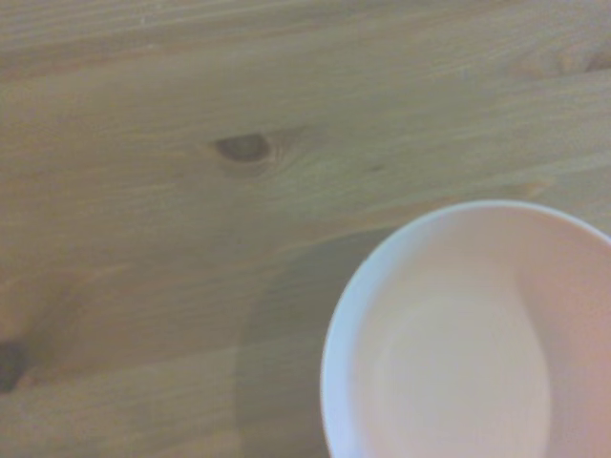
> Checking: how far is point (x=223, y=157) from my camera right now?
28 centimetres
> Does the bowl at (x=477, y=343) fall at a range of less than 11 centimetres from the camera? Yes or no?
no
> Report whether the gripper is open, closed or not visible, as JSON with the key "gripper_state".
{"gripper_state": "not visible"}
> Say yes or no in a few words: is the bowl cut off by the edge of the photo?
Yes, it's cut off.
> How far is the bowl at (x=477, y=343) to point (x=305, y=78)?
15 centimetres
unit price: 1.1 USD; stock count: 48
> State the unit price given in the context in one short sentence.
The unit price is 1.1 USD.
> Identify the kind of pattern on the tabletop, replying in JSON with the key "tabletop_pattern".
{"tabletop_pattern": "wood grain with dark knots"}
